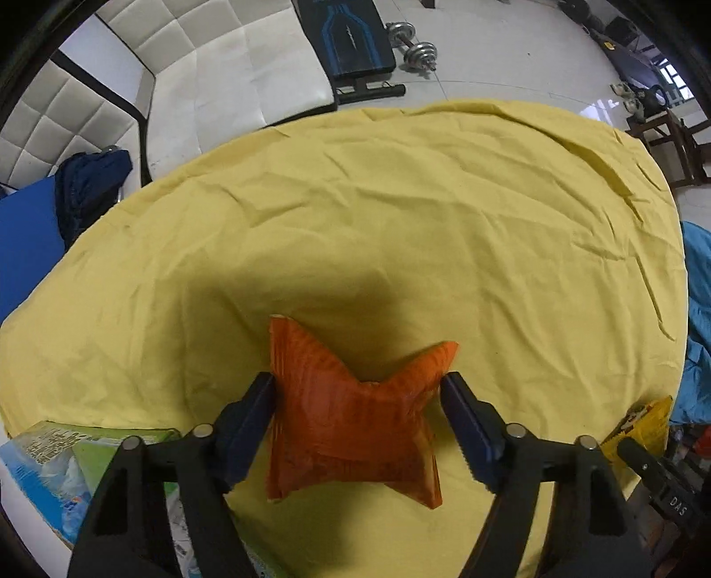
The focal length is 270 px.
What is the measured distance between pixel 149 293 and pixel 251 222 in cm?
7.3

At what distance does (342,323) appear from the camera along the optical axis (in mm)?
120

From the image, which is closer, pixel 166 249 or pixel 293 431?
pixel 293 431

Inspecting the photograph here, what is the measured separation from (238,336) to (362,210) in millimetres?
82

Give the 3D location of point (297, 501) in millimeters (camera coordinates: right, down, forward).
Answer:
(-39, 131, 140)

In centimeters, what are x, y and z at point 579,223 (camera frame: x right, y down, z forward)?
(12.9, -4.5, 11.2)

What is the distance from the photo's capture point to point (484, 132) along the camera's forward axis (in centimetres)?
11.3

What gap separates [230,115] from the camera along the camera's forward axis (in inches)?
15.37

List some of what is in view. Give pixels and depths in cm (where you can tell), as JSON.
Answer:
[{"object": "yellow bag", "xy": [644, 422]}, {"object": "yellow tablecloth", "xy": [400, 213], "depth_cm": 11.6}, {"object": "weight bench", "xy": [350, 40]}, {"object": "orange snack bag", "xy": [350, 418], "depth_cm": 8.9}]

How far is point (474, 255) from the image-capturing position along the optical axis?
0.12m

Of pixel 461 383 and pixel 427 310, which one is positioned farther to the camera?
pixel 427 310

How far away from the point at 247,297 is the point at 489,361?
0.12 metres

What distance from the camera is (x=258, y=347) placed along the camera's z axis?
0.399 ft

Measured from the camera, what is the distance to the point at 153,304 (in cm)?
12.0

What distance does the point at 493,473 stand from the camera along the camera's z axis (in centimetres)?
6.0

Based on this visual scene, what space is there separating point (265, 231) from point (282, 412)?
0.260 ft

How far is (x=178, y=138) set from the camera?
396mm
